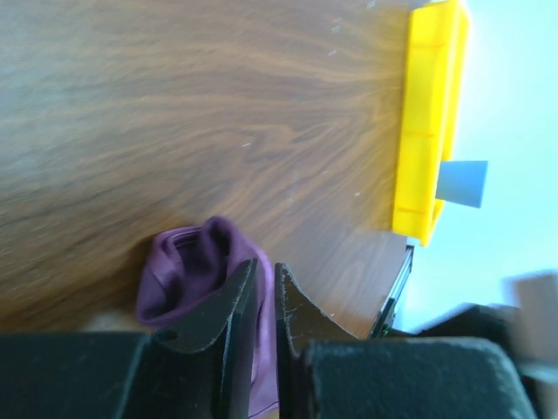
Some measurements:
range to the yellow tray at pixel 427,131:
50.6 centimeters.
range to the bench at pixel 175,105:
14.9 centimeters.
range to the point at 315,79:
25.8 centimeters.
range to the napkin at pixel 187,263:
15.4 centimeters.
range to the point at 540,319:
13.7 centimeters.
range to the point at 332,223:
34.0 centimeters.
